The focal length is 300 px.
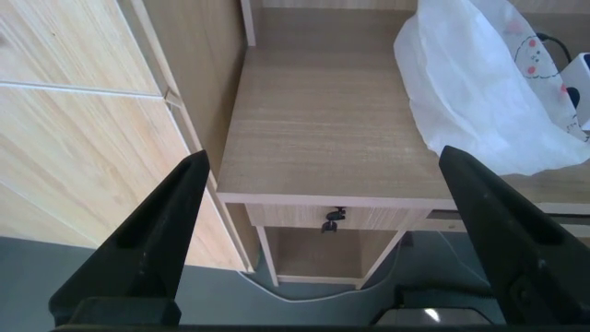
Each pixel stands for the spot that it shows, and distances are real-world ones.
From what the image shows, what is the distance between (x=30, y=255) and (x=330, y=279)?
1.127 meters

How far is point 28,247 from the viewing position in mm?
1169

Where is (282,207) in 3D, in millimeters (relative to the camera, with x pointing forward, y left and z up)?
(465, 19, -50)

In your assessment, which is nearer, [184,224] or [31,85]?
[184,224]

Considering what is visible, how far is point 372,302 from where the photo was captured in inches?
39.76

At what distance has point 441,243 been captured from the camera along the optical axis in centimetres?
111.5

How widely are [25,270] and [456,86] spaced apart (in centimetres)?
148.1

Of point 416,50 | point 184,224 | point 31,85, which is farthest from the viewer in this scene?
point 416,50

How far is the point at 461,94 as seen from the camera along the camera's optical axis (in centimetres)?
40.5

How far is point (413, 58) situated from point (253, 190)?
325 millimetres

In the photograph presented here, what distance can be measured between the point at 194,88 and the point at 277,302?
31.83 inches

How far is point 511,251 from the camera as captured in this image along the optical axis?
0.281 feet

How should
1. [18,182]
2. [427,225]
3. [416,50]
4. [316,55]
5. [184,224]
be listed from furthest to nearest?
[18,182], [316,55], [427,225], [416,50], [184,224]

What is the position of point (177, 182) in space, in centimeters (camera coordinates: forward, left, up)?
(10.7, 4.1, -0.3)

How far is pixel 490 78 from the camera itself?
0.383m

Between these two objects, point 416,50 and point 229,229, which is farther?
point 229,229

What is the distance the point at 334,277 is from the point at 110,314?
0.932 m

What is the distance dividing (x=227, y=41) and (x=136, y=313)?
526mm

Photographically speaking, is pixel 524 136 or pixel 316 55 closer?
pixel 524 136

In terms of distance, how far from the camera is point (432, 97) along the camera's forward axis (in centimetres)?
43.8

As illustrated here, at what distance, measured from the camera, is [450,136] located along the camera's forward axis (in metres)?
0.408

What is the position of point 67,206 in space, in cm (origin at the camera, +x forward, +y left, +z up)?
(70.7, 53.1, -7.3)

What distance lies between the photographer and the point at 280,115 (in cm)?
48.8
